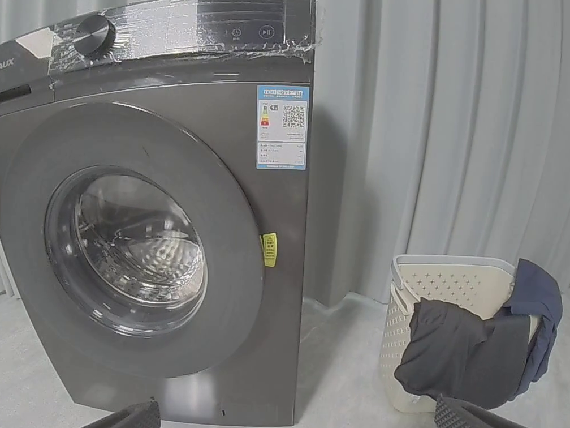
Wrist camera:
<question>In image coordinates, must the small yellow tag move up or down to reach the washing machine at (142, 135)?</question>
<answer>up</answer>
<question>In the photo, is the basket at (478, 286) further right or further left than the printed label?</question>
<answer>right</answer>
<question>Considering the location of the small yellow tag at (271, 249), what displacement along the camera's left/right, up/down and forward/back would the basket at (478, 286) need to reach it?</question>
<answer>left by 0.592 meters, then up by 0.098 meters, then back by 0.346 meters</answer>
